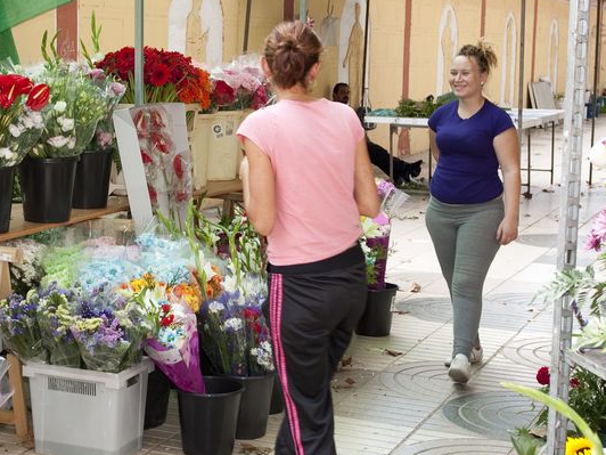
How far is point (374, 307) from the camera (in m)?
7.680
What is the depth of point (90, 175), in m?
6.086
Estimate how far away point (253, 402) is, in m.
5.555
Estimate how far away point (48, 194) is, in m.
5.637
